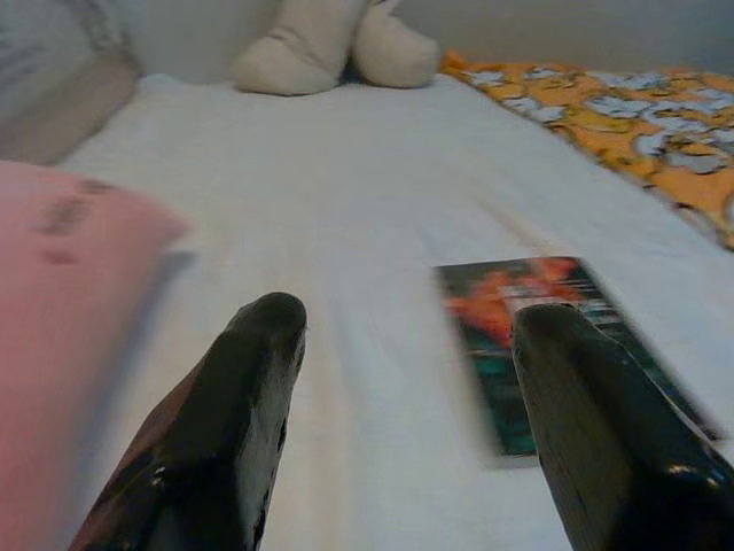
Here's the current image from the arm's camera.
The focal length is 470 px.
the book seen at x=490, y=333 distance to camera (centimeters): 37.6
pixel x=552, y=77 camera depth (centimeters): 120.7
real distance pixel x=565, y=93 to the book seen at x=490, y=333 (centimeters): 90.9
